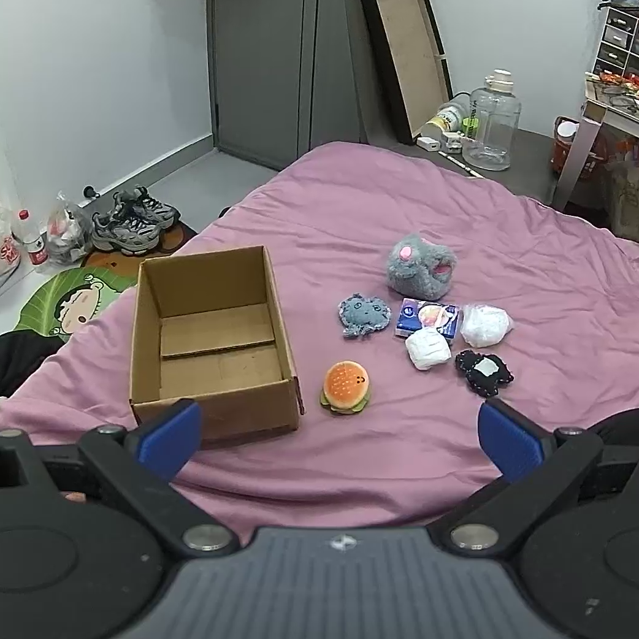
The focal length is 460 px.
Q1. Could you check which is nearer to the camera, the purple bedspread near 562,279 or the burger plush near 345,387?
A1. the burger plush

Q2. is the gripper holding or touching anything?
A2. no, there's nothing between the gripper's blue pads.

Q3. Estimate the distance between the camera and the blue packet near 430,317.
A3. 21.3 inches

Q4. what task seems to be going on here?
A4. it looks like the small items on the bed are going to be put into the cardboard box.

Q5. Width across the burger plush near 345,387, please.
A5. 2.0 inches

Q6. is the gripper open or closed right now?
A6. the gripper is open, with its two jaws spread wide apart.

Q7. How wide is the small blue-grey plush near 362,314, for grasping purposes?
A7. 2.5 inches

